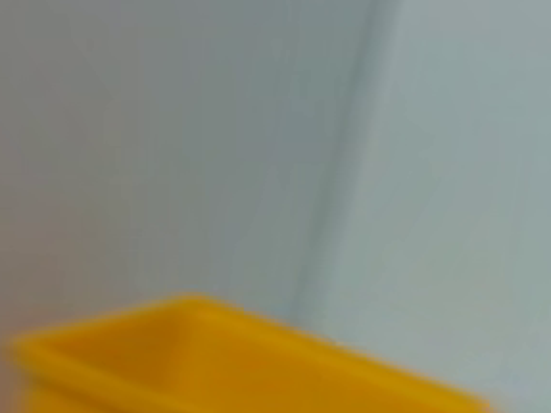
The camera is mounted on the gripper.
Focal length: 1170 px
**How far do you reckon the spot at [39, 394] is from the spot at [60, 367]? Give it in inches. No need to be exact.**
1 inch

**closer to camera: the spot at [60, 367] or the spot at [177, 93]?**
The spot at [60, 367]

**If I drew a straight line from the spot at [166, 210] to the spot at [177, 93], how long would it be? Give it in inches. No need to be exact.**
3 inches

**Please compute the straight-line distance between the spot at [277, 281] and the spot at [477, 300]. Give it in inches. No need to be exact.**
6 inches

